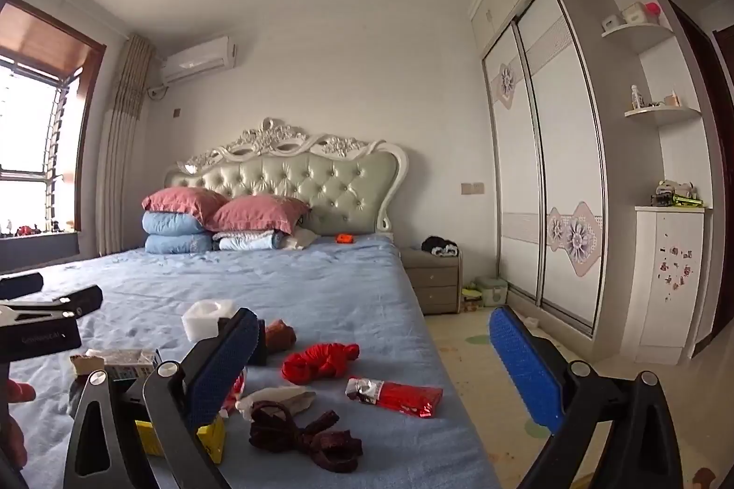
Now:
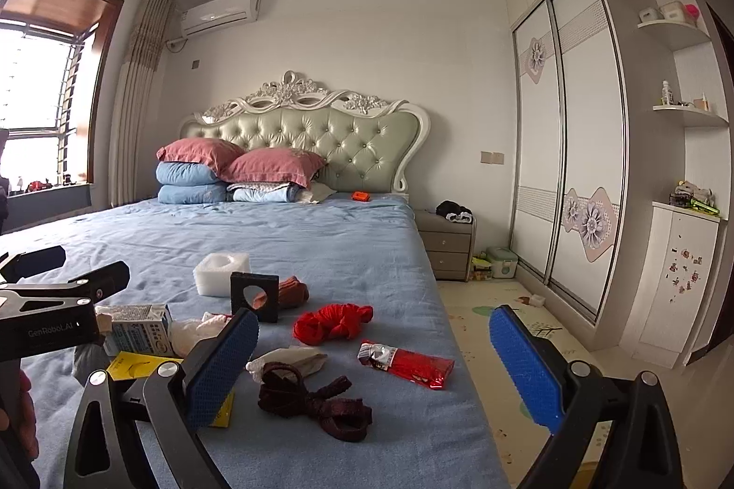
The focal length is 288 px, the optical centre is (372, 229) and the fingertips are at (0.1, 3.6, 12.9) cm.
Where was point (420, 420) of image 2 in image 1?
[411, 448]
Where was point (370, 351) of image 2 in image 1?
[357, 386]
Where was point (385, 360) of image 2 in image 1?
[372, 393]
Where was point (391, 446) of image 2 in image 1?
[383, 474]
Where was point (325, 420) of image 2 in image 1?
[316, 453]
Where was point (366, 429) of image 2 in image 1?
[356, 460]
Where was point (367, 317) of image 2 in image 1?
[354, 355]
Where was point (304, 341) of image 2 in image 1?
[292, 381]
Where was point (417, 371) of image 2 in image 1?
[405, 401]
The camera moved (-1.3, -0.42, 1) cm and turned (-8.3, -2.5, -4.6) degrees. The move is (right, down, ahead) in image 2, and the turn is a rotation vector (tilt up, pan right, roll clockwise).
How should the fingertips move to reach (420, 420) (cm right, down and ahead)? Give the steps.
In image 1: (411, 448)
Lens distortion: too large to triangulate
Estimated depth ~ 20.8 cm
Right of the camera ~ 4.2 cm
Down from the camera ~ 16.6 cm
Offset = (right, down, depth) - fingertips = (4.2, 16.6, 20.8) - (0.1, 3.6, 12.9) = (4.1, 13.0, 7.9) cm
Between the fingers? no
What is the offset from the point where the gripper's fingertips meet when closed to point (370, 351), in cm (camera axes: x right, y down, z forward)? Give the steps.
In image 1: (357, 386)
Lens distortion: too large to triangulate
Estimated depth ~ 28.3 cm
Right of the camera ~ -0.2 cm
Down from the camera ~ 12.8 cm
Offset = (right, down, depth) - fingertips = (-0.2, 12.8, 28.3) - (0.1, 3.6, 12.9) = (-0.3, 9.2, 15.4) cm
Between the fingers? no
